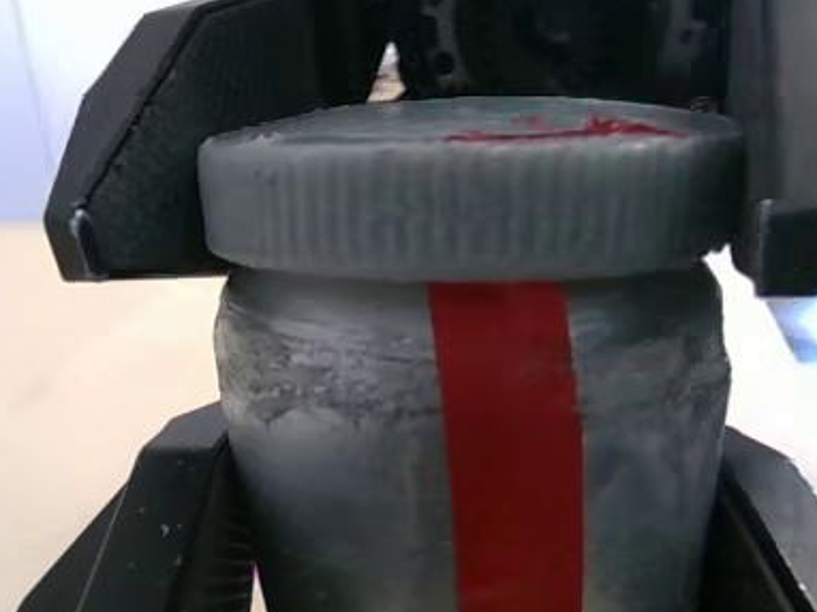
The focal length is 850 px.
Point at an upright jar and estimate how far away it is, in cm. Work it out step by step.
Location: (473, 587)
Endpoints: (247, 491), (713, 491)
Size in pixels = 713 − 247 = 466 px
True size ≈ 4.0 cm
Depth = focal length × true size ÷ size in pixels = 850 × 4.0 ÷ 466 = 7.3 cm
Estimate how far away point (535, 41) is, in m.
0.119
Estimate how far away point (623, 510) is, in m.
0.065
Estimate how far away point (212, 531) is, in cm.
7.4
